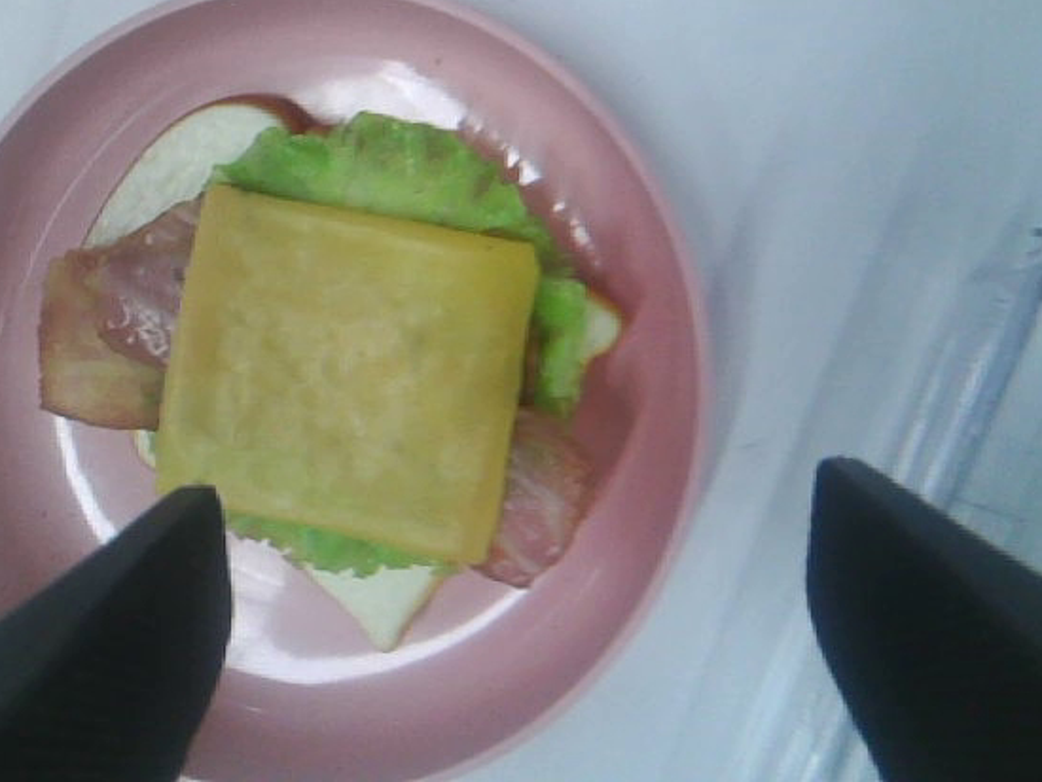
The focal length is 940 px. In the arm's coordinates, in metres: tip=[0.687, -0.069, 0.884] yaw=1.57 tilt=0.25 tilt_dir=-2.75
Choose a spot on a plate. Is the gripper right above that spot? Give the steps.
Plate: pixel (31, 487)
Where the gripper would land: (537, 357)
Offset right in the image ≈ -0.141 m
Offset up in the image ≈ -0.044 m
Image right, in the arm's axes = (cos(yaw), sin(yaw)) = (cos(1.57), sin(1.57)) = (0.001, 1.000)
Image up, in the arm's axes = (-sin(yaw), cos(yaw)) = (-1.000, 0.001)
Move = offset right · image right + offset up · image up = -0.141 · (0.001, 1.000) + (-0.044) · (-1.000, 0.001) = (0.044, -0.141) m
New position = tip + move = (0.687, -0.069) + (0.044, -0.141) = (0.731, -0.210) m
Distance to move = √(0.044² + (-0.141)²) = 0.148 m
Lined up (within 0.02 m)? 0.148 ≥ 0.02, so no
